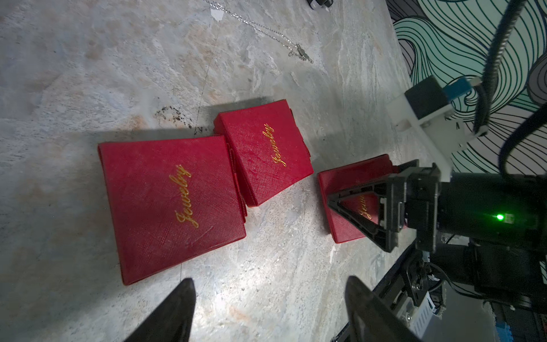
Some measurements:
Query: what sideways move puts the gripper in line with the red jewelry box located at (261,132)?
Result: Left 0.4 inches.
Query: How much farther forward along the tool axis is the red jewelry box located at (261,132) than the fingertips?
Options: 5.0 inches | 9.7 inches
Result: 5.0 inches
Query: For the red jewelry box located at (261,132), give the up-or-down offset from the gripper's boresight in the wrist image.
Options: up 1.4 inches | down 1.4 inches
Result: up 1.4 inches
